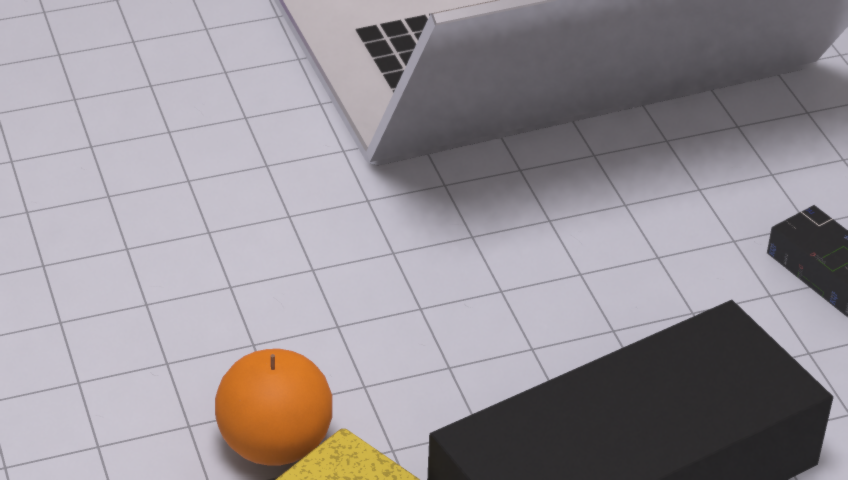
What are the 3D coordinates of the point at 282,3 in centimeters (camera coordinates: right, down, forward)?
(-10.3, -17.3, 151.8)

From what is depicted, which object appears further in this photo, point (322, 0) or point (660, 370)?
point (322, 0)

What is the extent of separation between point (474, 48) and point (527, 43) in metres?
0.039

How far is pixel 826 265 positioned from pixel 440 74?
0.271m

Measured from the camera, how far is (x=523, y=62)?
51.29 inches

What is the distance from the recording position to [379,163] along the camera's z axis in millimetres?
1397

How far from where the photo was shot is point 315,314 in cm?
129.1

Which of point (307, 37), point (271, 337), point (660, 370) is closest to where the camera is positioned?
point (660, 370)

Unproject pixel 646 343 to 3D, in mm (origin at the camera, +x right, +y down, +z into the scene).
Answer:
(128, 60, 1197)

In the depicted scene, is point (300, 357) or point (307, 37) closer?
point (300, 357)

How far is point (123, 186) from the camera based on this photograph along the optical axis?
1.376 m

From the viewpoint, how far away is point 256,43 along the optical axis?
1498 millimetres

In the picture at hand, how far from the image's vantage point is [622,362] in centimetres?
118.4

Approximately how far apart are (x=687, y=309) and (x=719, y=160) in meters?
0.152

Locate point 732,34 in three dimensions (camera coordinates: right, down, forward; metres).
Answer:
(0.205, -0.136, 1.377)

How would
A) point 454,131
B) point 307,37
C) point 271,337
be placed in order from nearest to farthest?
point 271,337
point 454,131
point 307,37

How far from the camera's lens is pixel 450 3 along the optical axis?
4.993 ft

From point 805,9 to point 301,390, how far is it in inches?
17.82

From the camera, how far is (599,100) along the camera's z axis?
4.660 feet

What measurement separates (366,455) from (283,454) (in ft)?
0.154

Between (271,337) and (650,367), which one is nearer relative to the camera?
(650,367)

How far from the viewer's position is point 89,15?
59.76 inches

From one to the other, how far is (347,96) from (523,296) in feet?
0.717
